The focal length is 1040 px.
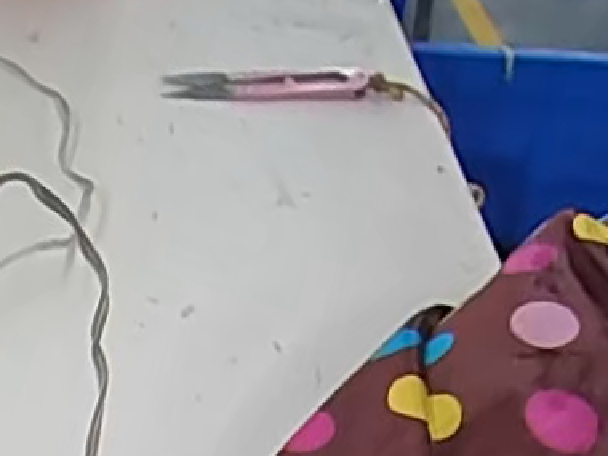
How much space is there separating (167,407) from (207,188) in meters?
0.13

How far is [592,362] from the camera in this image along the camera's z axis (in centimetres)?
28.3

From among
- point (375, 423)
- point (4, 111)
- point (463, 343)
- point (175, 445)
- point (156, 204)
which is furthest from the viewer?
point (4, 111)

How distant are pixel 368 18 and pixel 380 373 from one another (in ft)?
1.16

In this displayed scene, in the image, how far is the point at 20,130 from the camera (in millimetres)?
491

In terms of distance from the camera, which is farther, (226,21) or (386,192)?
(226,21)

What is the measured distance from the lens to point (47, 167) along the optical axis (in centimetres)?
46.0

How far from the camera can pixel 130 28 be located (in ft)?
1.82

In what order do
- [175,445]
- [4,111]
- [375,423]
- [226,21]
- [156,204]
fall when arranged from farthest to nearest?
[226,21], [4,111], [156,204], [175,445], [375,423]

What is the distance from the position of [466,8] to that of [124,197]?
2318 mm

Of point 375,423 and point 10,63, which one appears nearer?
point 375,423

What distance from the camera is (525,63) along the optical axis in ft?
4.05

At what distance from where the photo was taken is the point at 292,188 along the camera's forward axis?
463 millimetres

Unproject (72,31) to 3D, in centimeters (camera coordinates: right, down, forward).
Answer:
(-12.5, -10.7, 55.1)

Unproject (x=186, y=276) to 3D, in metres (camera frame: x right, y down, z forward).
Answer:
(-0.046, 0.019, 0.407)

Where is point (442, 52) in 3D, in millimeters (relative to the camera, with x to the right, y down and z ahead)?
(155, -200, 1206)

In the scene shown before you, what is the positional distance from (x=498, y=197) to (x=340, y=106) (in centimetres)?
81.8

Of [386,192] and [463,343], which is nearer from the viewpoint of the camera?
[463,343]

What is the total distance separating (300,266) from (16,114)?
178 millimetres

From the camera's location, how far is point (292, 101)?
51.8cm

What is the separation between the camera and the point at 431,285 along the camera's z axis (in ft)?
1.39

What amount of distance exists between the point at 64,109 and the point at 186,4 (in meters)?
0.12

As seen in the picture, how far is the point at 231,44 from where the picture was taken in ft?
1.91
